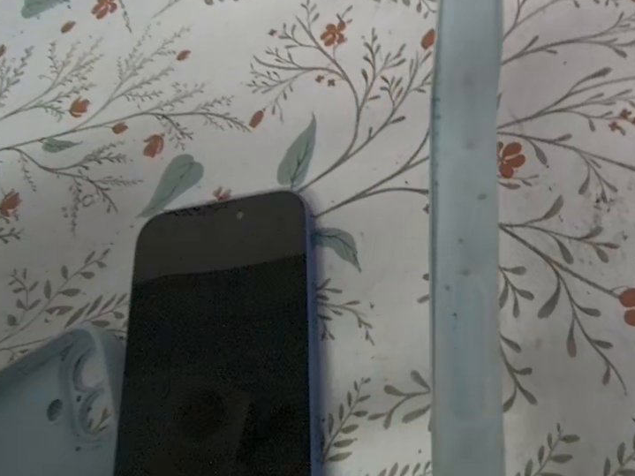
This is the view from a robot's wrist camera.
1. Determine whether the pale blue case @ (465, 187) is positioned at a distance of less than 40 millimetres from the camera. Yes or no?
no
2. Tell me the distance from the camera to the point at (49, 125). No need to be exact.
343 millimetres
3. Seen from the camera, which is farther off, the point at (211, 208) or the bare phone @ (214, 426)?
the point at (211, 208)
4. Give an estimate of the distance between the pale blue case @ (465, 187) and the point at (104, 361). No need to be exact.
210 millimetres
